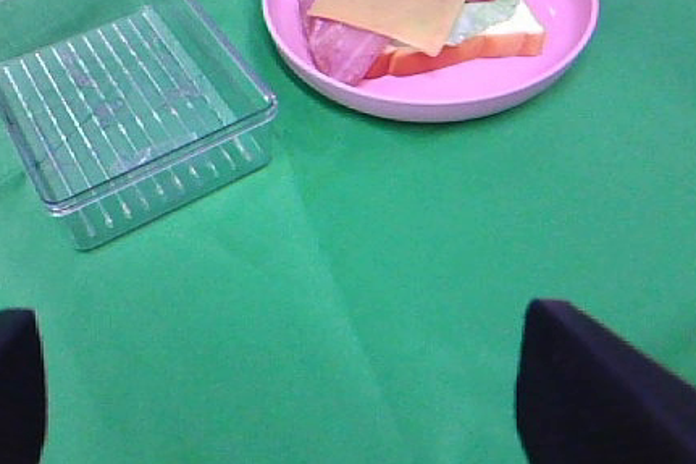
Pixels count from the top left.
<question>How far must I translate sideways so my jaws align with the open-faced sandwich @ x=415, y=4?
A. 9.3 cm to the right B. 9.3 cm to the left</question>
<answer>A.</answer>
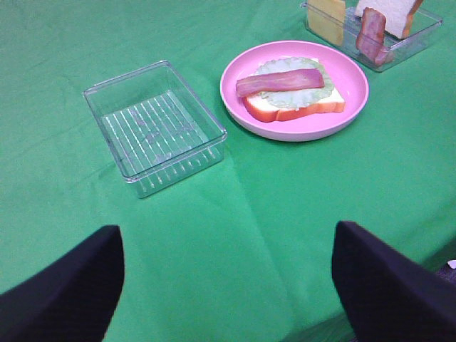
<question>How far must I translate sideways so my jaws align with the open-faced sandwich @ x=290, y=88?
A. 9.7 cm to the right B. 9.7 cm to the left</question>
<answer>A.</answer>
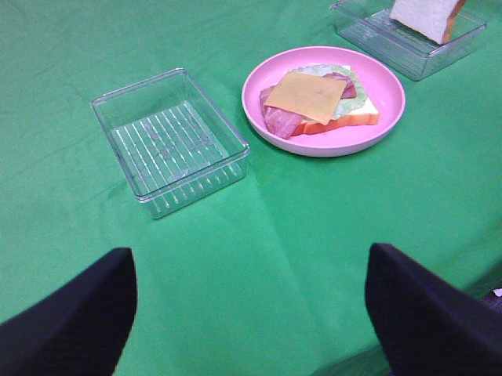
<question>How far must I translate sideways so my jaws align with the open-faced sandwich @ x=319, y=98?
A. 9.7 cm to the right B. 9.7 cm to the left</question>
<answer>A.</answer>
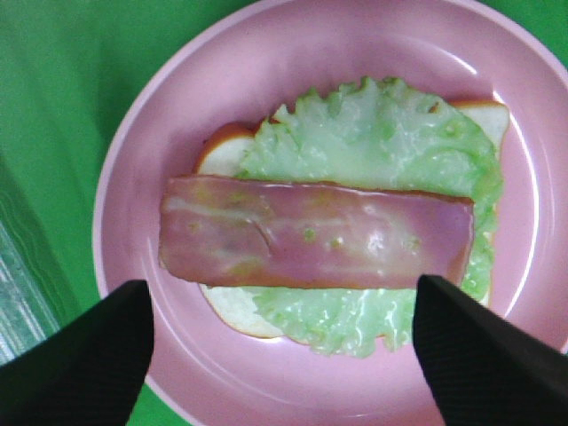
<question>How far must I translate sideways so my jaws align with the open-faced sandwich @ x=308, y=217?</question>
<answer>1.1 cm to the right.</answer>
